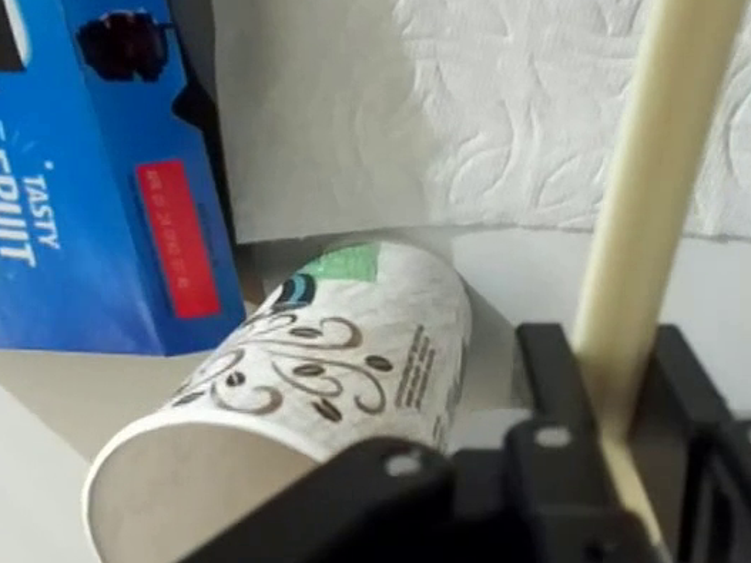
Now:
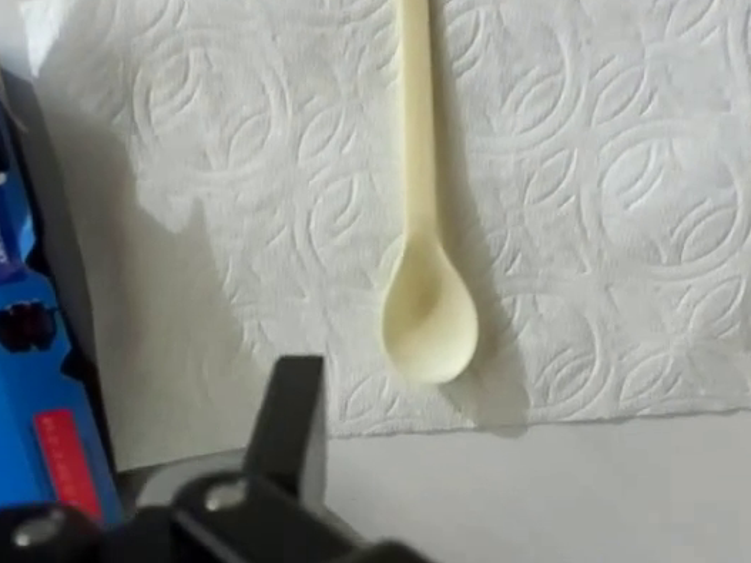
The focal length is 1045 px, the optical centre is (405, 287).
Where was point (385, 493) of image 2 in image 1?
[568, 307]
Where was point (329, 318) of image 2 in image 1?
[537, 69]
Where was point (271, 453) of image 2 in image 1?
on the gripper
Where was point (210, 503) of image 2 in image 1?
on the gripper
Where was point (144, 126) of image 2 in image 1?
out of view
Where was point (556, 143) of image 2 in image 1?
out of view
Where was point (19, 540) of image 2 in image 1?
on the gripper
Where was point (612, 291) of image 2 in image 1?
out of view
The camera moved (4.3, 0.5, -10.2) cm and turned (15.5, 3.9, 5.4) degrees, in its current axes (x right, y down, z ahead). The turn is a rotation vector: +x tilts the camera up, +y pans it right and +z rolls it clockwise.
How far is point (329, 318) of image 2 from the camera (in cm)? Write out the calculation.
Same point in image 1: (537, 69)
Lens distortion: small
With the camera's turn undone = (537, 69) rotated by (-15.5, -3.9, -5.4) degrees = (456, 347)
Disparity in x = 456 - 329 = 127 px
Pixels from centre = 456 - 405 = 51 px
Depth = (focal length * move right - pixels from centre * move ahead) / disparity = (1045 * 4.3 - 51 * (-10.2)) / 127 = (4493.5 - (-520.2)) / 127 = 5013.7 / 127 = 39.5 cm
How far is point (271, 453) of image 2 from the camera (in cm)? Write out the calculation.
Same point in image 1: it moves with the camera, so can't triangulate
Estimated depth ~ 12.7 cm
